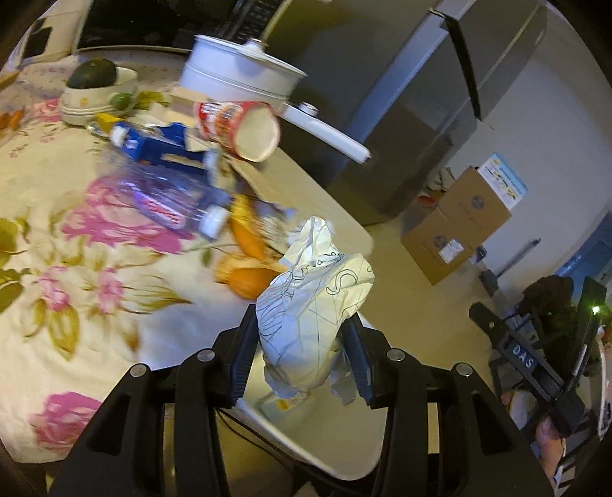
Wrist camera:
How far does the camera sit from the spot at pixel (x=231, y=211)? I'd estimate 25.2 centimetres.
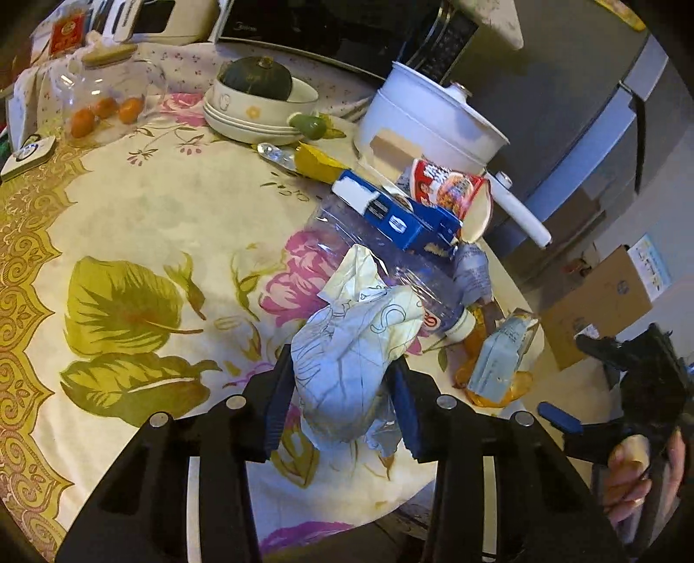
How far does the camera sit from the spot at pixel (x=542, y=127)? I'd estimate 38.0 centimetres.
